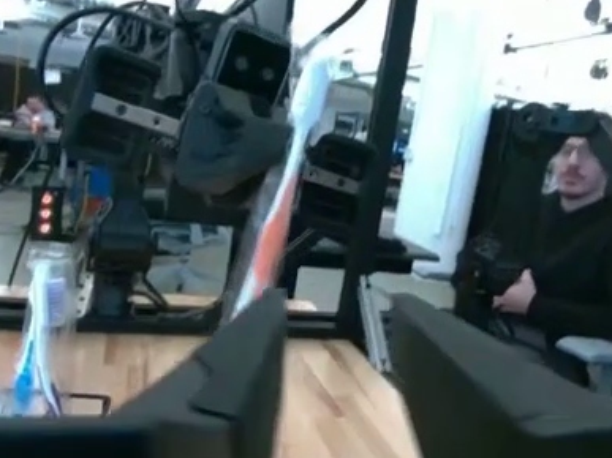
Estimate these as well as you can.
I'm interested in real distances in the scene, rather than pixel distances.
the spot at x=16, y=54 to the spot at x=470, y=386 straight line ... 496cm
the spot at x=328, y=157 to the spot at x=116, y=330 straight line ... 50cm
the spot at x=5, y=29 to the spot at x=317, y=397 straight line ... 466cm
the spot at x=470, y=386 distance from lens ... 7cm
